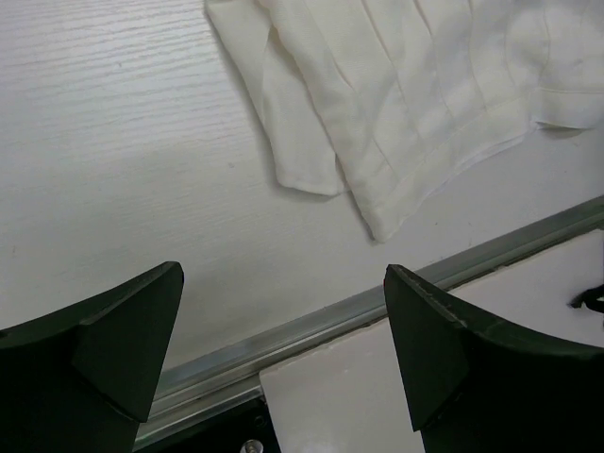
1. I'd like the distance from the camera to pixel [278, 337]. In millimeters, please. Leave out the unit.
299
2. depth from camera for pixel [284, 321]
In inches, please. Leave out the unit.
11.7
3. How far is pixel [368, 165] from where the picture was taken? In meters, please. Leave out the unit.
0.295
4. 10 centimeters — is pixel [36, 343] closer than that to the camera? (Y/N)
Y.
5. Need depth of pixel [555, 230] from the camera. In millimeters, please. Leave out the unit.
391
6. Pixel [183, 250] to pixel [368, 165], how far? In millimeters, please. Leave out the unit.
155
